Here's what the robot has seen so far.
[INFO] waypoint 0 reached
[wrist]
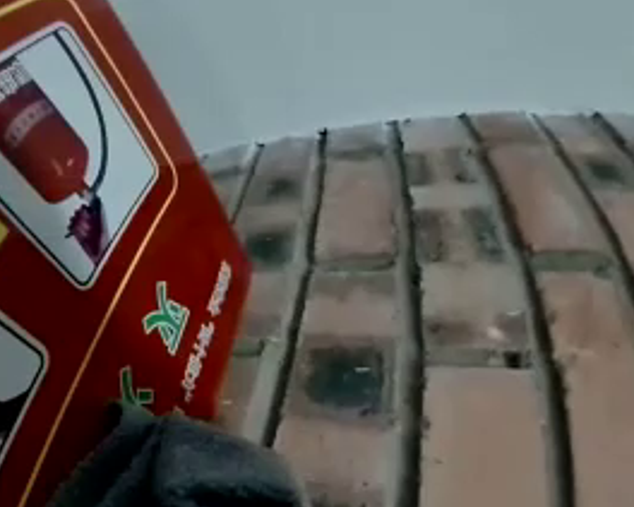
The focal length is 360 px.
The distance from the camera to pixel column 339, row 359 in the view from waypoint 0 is 16.9 centimeters.
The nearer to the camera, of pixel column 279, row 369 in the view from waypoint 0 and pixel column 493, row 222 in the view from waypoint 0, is pixel column 279, row 369 in the view from waypoint 0.
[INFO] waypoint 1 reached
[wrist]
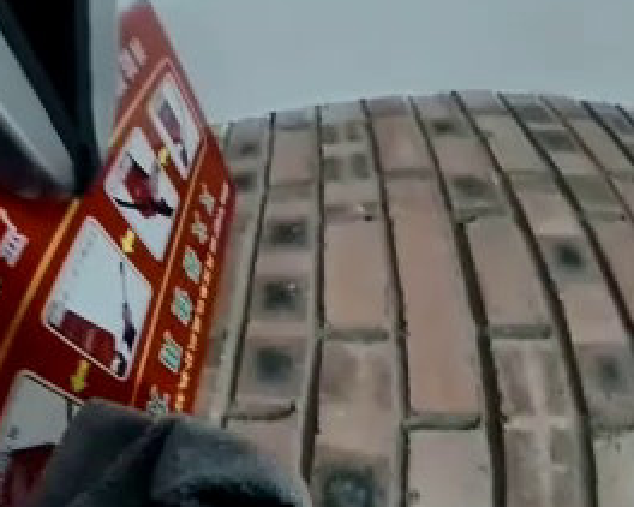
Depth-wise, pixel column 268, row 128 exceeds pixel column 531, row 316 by 22.4 centimeters.
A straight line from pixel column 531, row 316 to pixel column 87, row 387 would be 29.4 centimeters long.
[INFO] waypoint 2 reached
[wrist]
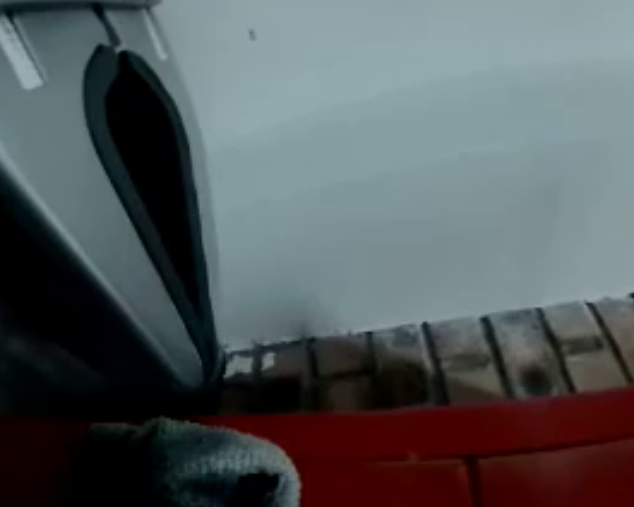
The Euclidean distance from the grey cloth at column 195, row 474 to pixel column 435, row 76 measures 45.0 centimeters.
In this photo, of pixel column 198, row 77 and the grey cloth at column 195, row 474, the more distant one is pixel column 198, row 77.
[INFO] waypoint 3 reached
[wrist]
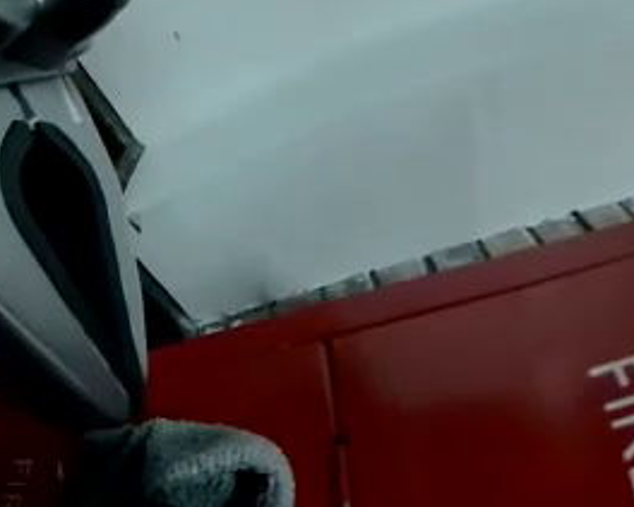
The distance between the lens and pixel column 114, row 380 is 8.5 centimeters.
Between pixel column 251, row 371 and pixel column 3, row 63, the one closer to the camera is pixel column 3, row 63.
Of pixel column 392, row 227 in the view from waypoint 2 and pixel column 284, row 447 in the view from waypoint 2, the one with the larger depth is pixel column 392, row 227 in the view from waypoint 2.
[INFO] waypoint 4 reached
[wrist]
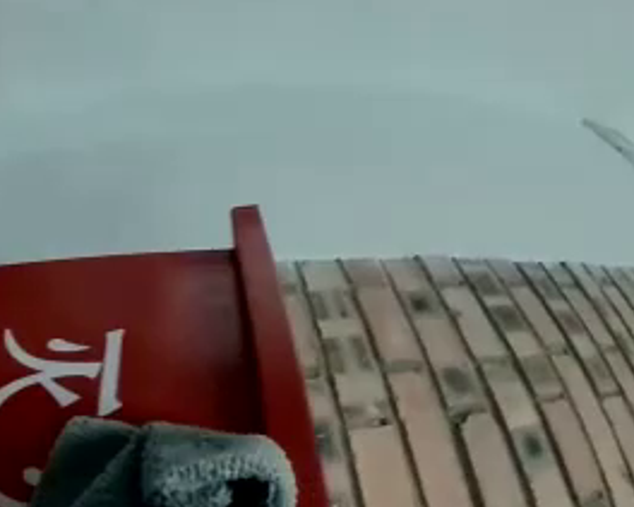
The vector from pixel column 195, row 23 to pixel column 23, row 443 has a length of 50.9 centimeters.
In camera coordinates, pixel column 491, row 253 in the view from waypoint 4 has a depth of 59.9 centimeters.
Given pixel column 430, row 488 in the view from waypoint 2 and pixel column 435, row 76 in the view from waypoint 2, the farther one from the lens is pixel column 435, row 76 in the view from waypoint 2.
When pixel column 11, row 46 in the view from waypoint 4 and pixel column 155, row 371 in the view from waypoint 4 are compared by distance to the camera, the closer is pixel column 155, row 371 in the view from waypoint 4.
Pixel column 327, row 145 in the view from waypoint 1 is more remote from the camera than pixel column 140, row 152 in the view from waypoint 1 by 23.7 centimeters.
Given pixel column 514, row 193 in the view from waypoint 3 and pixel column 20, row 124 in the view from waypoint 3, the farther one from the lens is pixel column 514, row 193 in the view from waypoint 3.
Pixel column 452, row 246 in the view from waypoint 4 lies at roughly 57.1 centimeters from the camera.
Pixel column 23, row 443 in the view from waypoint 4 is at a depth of 8.9 centimeters.
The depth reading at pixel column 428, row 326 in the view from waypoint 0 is 17.6 centimeters.
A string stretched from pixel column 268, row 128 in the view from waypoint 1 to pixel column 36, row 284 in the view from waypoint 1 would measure 42.2 centimeters.
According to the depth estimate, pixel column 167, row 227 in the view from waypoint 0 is 12.8 centimeters from the camera.
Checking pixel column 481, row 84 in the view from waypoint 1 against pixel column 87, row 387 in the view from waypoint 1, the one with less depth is pixel column 87, row 387 in the view from waypoint 1.
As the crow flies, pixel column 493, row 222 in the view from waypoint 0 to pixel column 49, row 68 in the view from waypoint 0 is 22.3 centimeters.
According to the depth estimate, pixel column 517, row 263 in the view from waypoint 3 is 13.4 centimeters from the camera.
